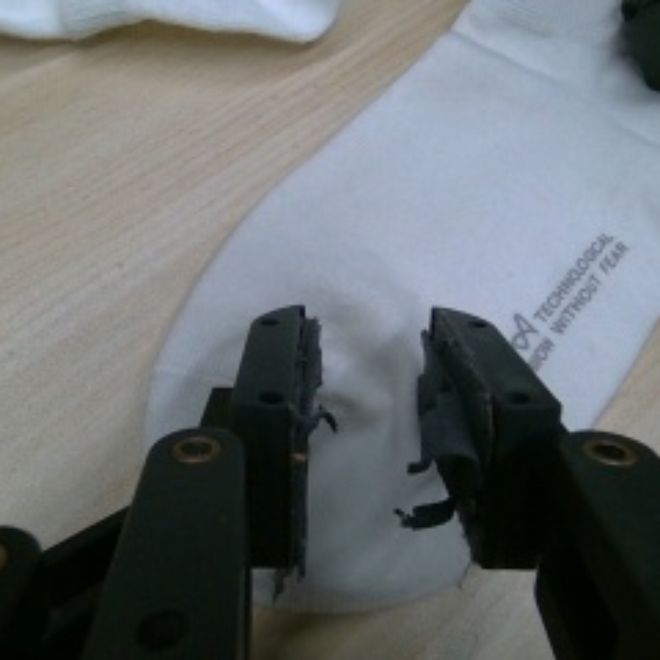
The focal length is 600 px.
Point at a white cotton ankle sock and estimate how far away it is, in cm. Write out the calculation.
Position in the image: (521, 199)
Edges: (311, 160), (599, 408)
Size in pixels = √((599 - 311)² + (408 - 160)²) = 380 px
Actual size ≈ 8.1 cm
Distance from the camera = focal length × actual size / size in pixels = 600 × 8.1 / 380 = 12.8 cm
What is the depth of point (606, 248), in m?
0.134
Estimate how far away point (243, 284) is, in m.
0.121
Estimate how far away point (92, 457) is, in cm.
10.4
